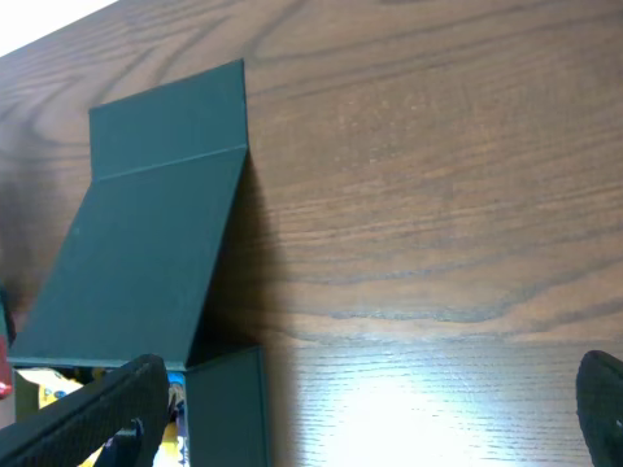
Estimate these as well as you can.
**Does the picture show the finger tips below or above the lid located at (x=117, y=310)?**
below

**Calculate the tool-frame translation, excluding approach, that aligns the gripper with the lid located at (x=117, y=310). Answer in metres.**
0.194 left and 0.120 down

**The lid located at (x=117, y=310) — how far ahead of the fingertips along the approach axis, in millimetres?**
197

